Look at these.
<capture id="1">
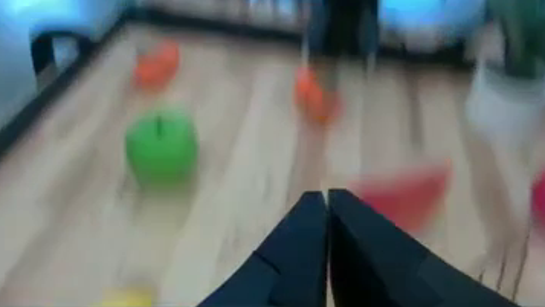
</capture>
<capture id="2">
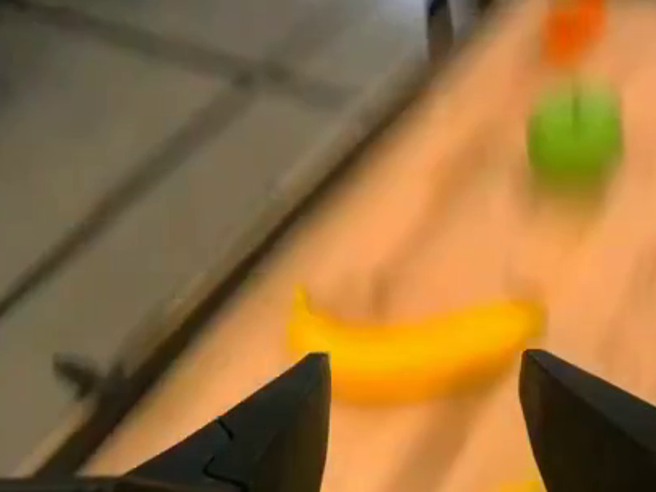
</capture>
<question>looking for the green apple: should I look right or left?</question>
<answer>right</answer>
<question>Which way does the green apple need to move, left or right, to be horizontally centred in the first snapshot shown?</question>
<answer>right</answer>
